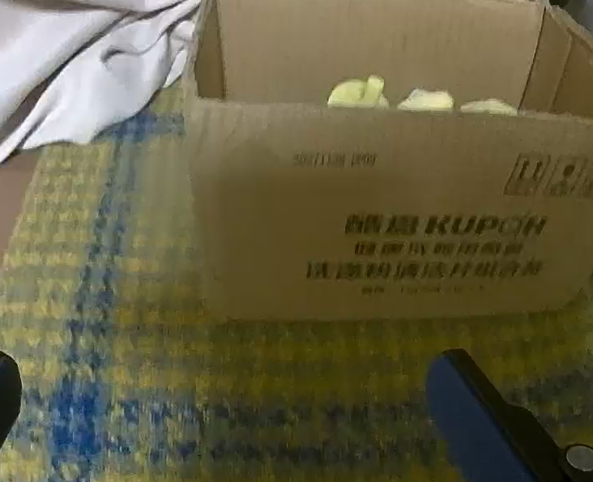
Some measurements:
- Say how far the surface at 248,20 is from the surface at 339,21. (in cm) Digits only.
= 6.0
- The surface at 37,424 — depth? (in cm) Digits only.
= 24.1
- Please tell me whether the surface at 87,214 or the surface at 339,21 is farther from the camera.
= surface at 87,214
